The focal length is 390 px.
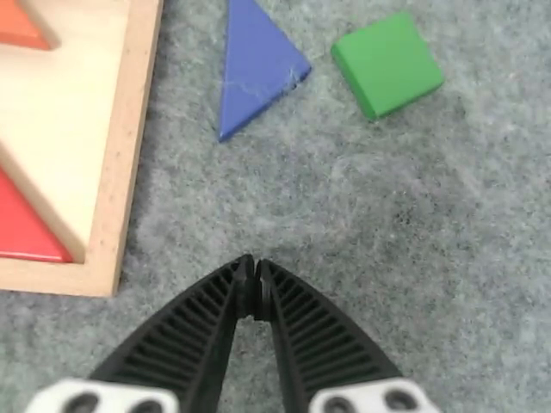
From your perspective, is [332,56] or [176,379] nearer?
[176,379]

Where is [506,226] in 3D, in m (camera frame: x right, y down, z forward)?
(0.103, 0.011, 0.172)

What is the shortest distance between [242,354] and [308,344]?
5.9 centimetres

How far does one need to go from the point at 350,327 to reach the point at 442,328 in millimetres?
84

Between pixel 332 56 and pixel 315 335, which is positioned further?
pixel 332 56

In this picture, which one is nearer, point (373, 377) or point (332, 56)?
point (373, 377)

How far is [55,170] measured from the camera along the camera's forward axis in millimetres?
140

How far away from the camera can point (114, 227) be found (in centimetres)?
13.4

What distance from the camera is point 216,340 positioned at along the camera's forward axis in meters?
0.093

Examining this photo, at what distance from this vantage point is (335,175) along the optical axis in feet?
0.529

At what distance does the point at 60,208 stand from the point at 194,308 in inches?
2.66

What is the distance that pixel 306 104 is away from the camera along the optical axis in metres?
0.164

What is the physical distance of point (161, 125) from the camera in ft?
0.500

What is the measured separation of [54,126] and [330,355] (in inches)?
4.86

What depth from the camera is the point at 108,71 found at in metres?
0.149

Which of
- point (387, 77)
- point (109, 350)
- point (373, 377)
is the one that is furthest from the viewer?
point (387, 77)

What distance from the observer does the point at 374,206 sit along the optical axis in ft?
0.532

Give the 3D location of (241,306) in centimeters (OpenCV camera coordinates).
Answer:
(-0.9, 3.1, 11.5)

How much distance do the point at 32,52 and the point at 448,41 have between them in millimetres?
175

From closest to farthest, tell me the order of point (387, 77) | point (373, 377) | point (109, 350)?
point (373, 377) → point (109, 350) → point (387, 77)

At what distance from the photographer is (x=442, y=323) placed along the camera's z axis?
0.160 meters

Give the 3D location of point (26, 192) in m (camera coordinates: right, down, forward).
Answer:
(-0.086, -0.004, 0.137)
